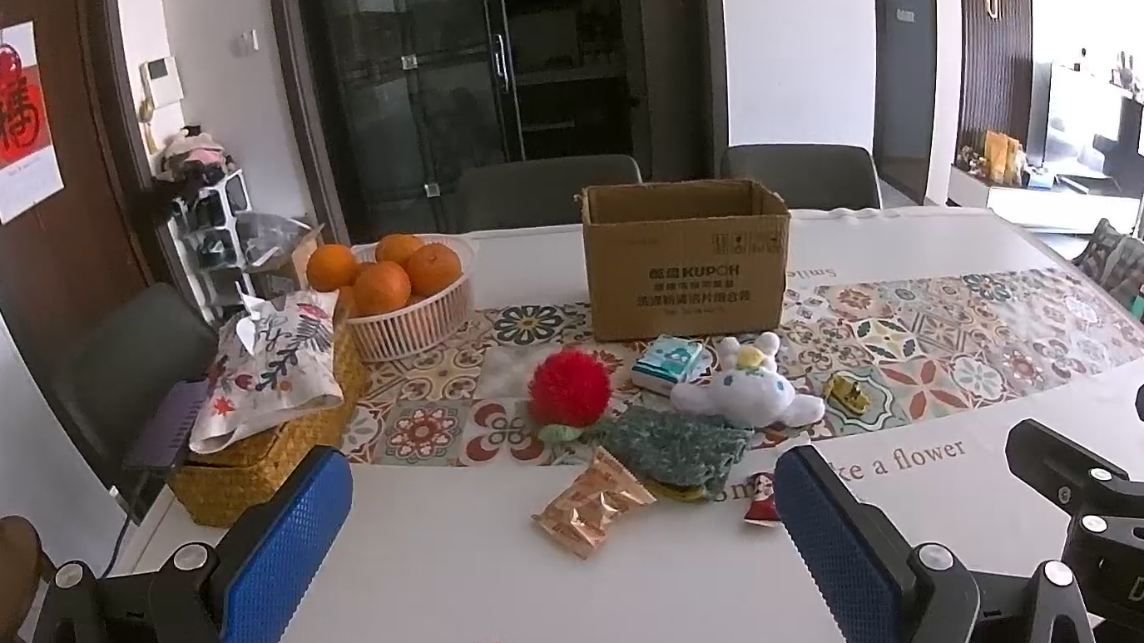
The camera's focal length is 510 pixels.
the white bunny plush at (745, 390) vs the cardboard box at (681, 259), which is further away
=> cardboard box
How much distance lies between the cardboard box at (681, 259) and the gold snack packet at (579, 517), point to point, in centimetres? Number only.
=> 29.9
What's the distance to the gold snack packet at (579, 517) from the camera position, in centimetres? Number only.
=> 37.5
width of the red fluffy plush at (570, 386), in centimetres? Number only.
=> 7.6
